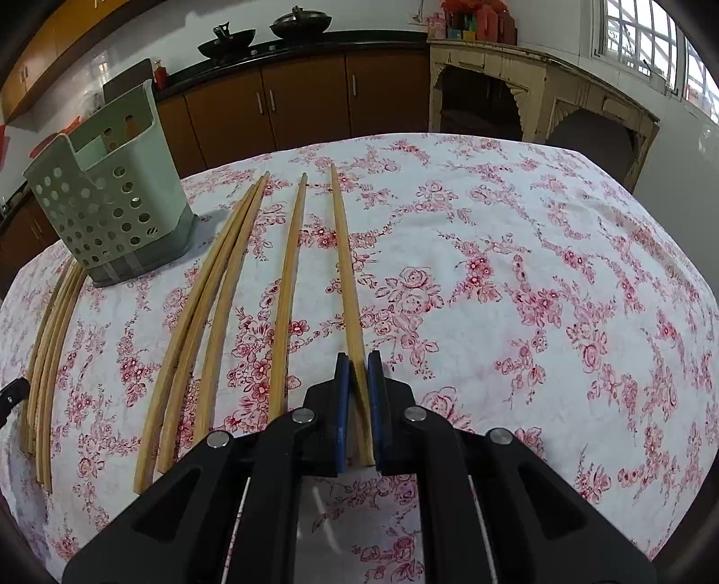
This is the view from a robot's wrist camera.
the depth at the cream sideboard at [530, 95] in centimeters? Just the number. 49.0
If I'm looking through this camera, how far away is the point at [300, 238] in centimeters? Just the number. 19.4
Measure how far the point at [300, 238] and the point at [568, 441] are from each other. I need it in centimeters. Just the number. 21.2
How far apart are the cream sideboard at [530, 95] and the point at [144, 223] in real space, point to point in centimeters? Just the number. 84.8
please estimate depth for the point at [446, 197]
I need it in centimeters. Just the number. 22.3
